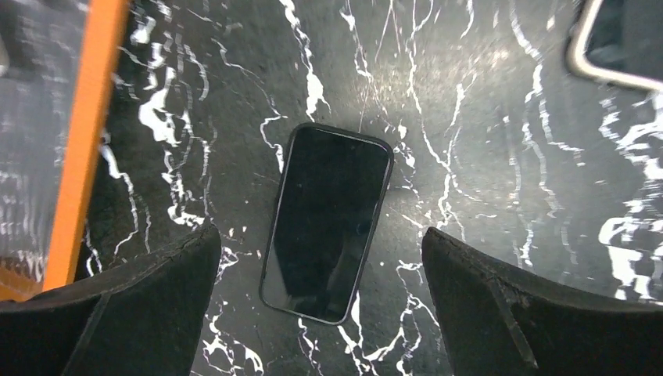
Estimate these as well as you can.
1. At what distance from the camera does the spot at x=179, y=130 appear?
Depth: 26.1 centimetres.
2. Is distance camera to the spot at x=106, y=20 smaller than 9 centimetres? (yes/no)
no
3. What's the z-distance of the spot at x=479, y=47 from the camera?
Depth: 22.0 centimetres.
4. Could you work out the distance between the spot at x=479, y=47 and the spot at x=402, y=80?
Roughly 5.3 centimetres in a straight line.
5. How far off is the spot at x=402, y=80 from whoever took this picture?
I'd estimate 23.1 centimetres.
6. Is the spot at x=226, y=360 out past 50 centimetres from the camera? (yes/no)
no
